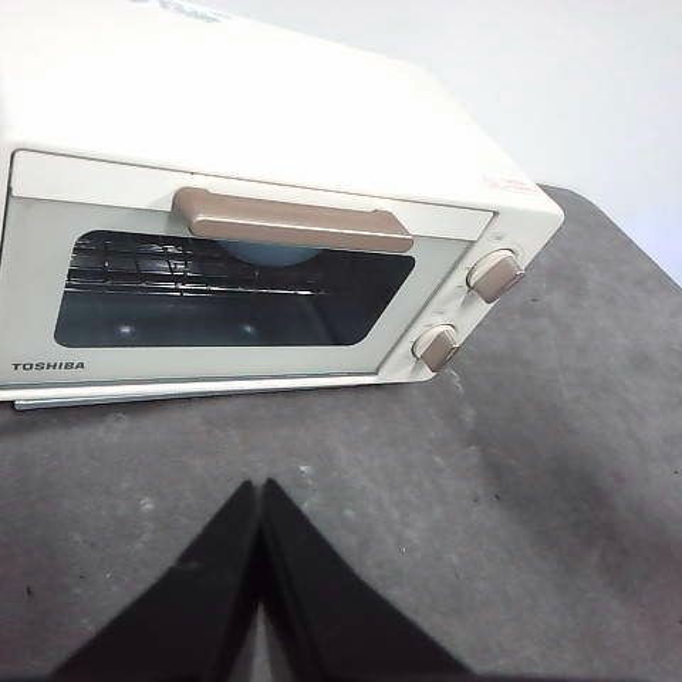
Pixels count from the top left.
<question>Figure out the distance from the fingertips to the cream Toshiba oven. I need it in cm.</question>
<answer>21.0 cm</answer>
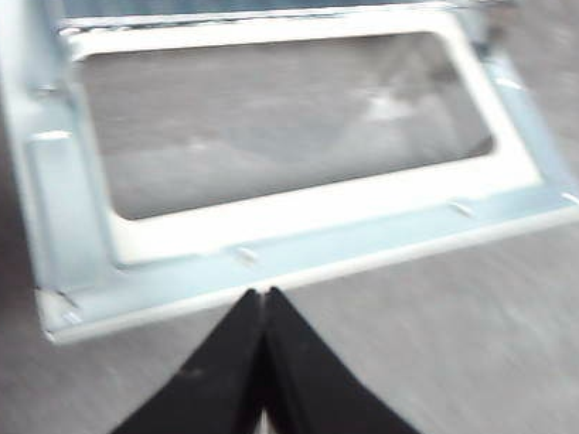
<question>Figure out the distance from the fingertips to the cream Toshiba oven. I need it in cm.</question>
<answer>25.3 cm</answer>
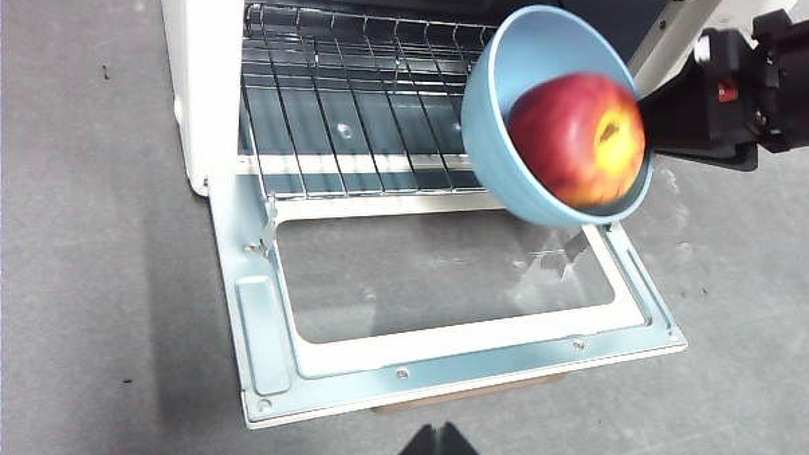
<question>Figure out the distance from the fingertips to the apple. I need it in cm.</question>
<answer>26.5 cm</answer>
